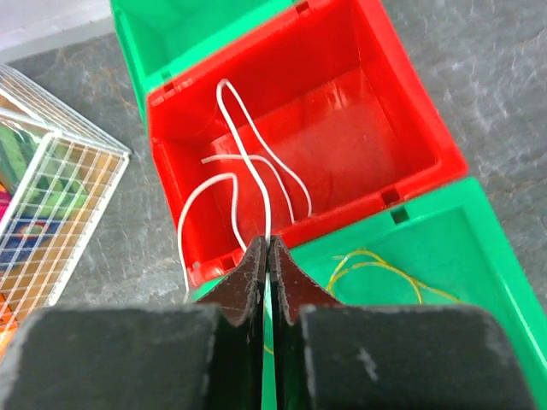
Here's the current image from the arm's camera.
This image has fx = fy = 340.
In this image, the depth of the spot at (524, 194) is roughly 0.202 m.
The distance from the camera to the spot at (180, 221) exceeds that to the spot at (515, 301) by 0.093 m.
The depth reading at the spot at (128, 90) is 0.313 m.
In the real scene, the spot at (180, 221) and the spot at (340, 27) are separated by 0.157 m, point to point.
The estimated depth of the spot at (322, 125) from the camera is 0.243 m.
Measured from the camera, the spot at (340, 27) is 0.193 m away.
